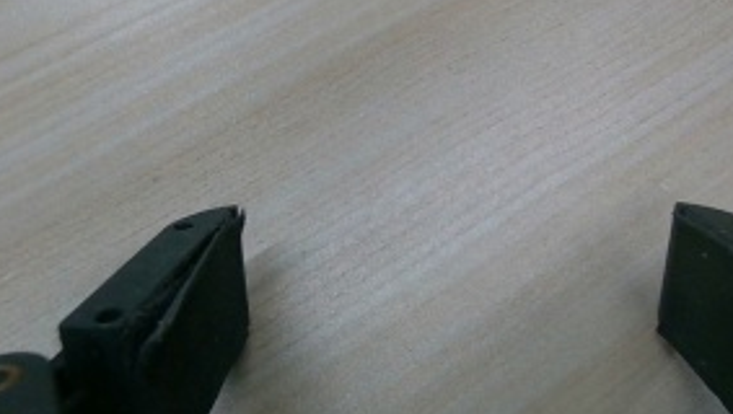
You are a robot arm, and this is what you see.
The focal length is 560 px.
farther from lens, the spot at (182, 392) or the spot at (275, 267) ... spot at (275, 267)
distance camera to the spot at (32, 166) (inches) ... 5
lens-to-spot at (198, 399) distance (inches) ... 3
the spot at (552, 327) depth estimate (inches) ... 4
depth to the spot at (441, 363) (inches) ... 4
